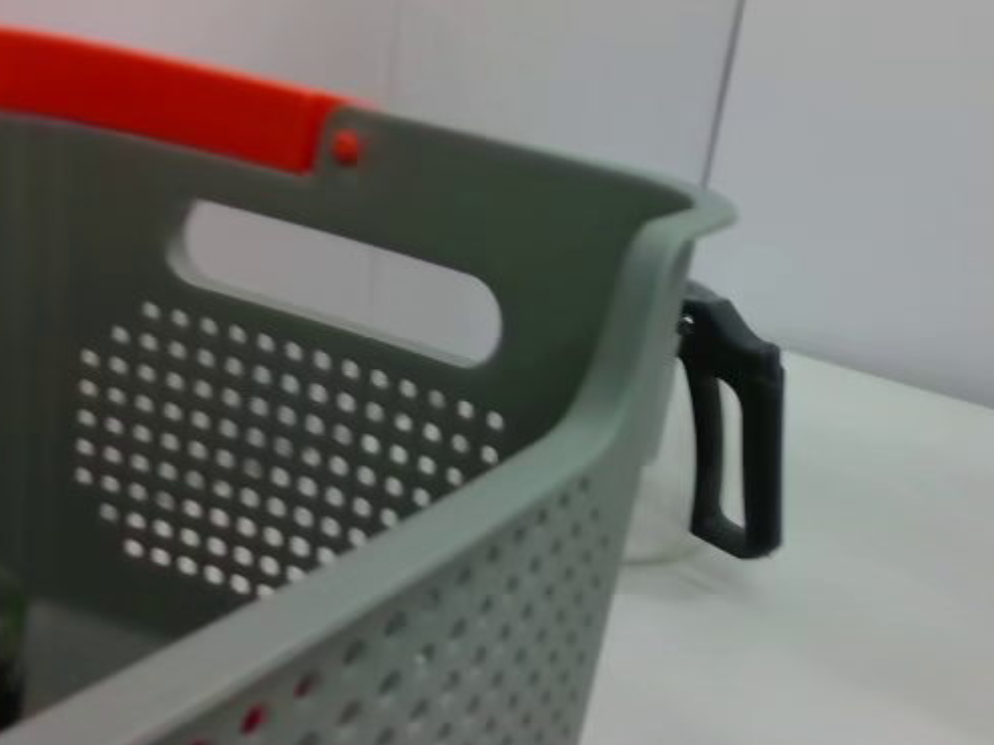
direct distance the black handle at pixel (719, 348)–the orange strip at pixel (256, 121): 0.206 metres
